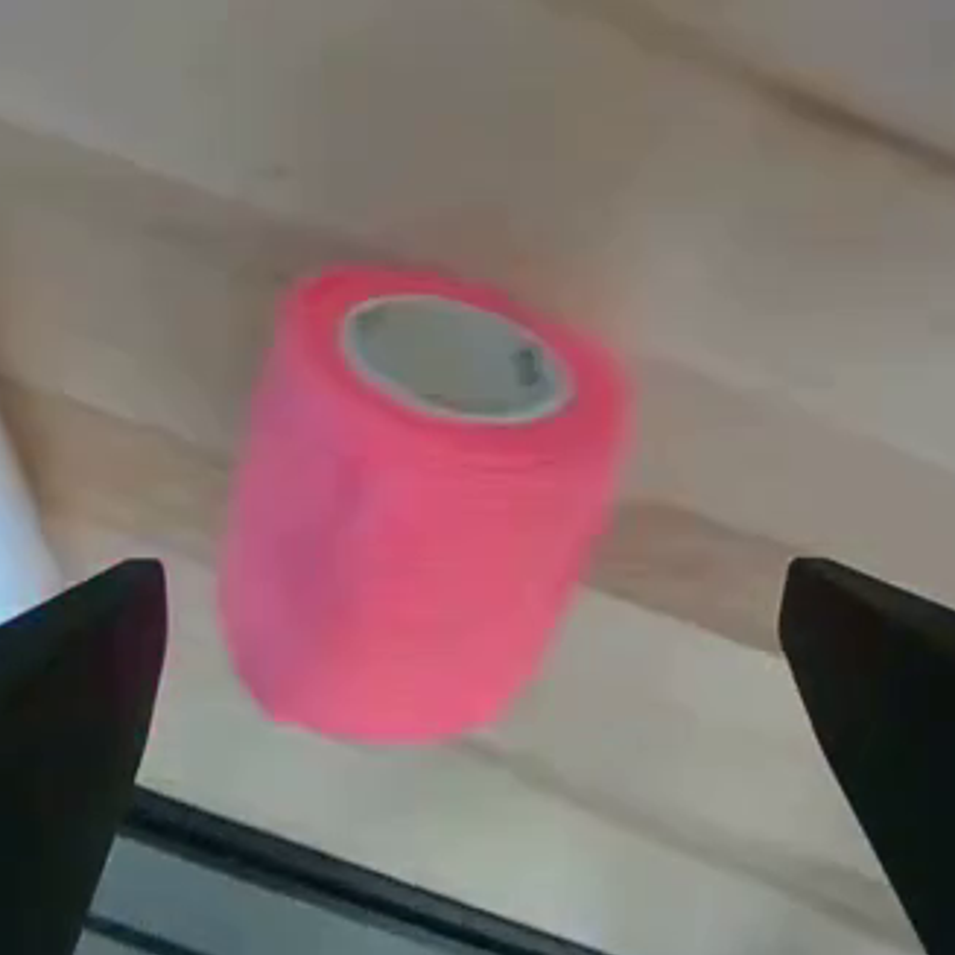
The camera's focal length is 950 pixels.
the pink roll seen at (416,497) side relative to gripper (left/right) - Left
